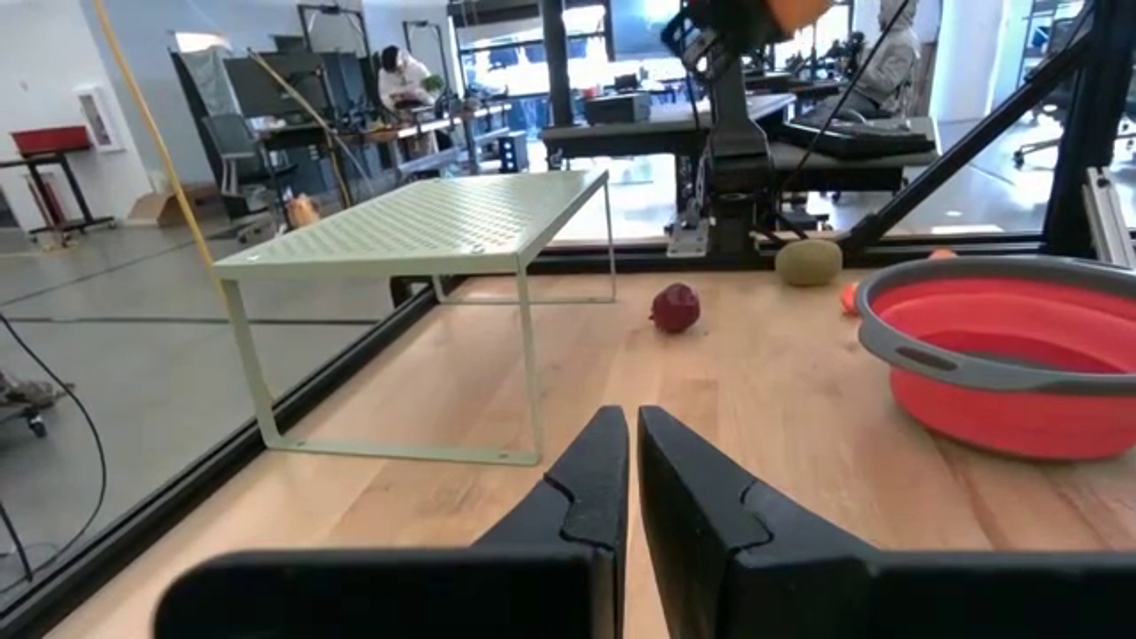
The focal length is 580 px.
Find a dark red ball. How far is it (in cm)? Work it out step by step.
Position in the image: (677, 309)
Endpoints: (652, 308), (700, 308)
Apparent size = 700 - 652 = 48 px
Real size ≈ 4.6 cm
Distance = focal length * real size / apparent size = 580 * 4.6 / 48 = 55.6 cm
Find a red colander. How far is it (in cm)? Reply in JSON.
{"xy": [1000, 334], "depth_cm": 44.2}
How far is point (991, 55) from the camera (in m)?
3.809
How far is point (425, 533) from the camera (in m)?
0.345
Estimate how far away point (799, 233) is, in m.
0.720
